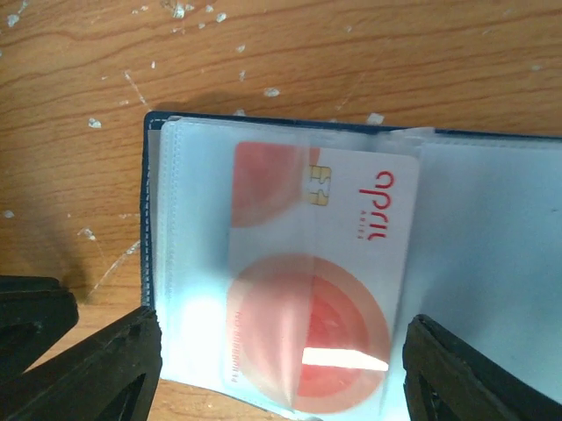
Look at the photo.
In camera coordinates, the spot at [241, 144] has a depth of 105mm.
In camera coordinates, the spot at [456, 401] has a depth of 67mm.
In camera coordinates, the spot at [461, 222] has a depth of 92mm.
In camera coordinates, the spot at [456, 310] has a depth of 97mm.
